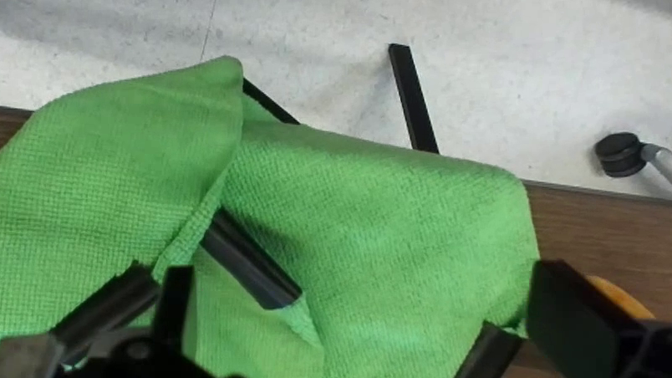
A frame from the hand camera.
Input: what is distance of the point at <239, 28> to the camera
Use cm. Digits only.
Output: 88.6
Input: Camera distance of the cloth at <386, 225>, in cm? Digits only.
Output: 22.8
Input: Can you tell if the point at <306, 303> is more than 30 centimeters away from the camera? True or false?
Output: False.
Input: How much distance separates the camera from the point at <515, 199>, in cm? Digits only.
Output: 24.6
Input: Using depth, how far is the point at <515, 199> from the cloth at <386, 225>, in cm? Digits only.
Output: 5.4
Input: Distance from camera: which is greater, the point at <398, 82> or the point at <628, 281>?
Output: point at <398, 82>
